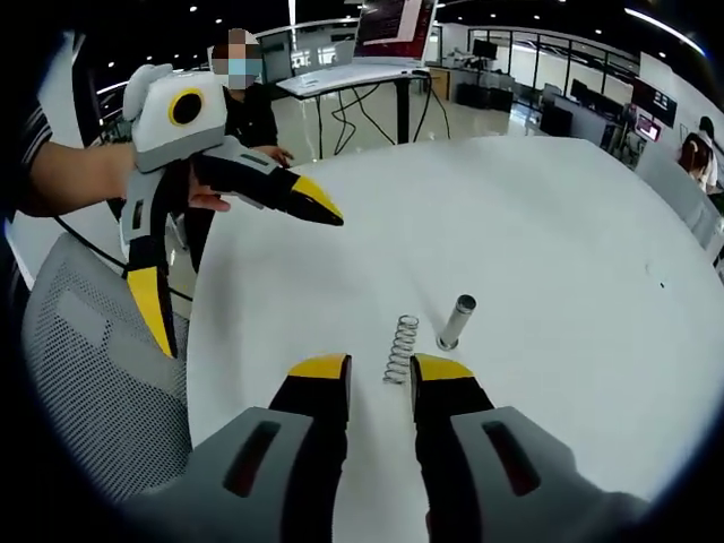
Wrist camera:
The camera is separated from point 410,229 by 10.9 inches.
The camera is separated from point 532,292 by 7.9 inches.
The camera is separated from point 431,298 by 8.1 inches.
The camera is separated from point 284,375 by 6.3 inches.
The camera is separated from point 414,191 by 13.2 inches.
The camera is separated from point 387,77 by 14.4 inches.
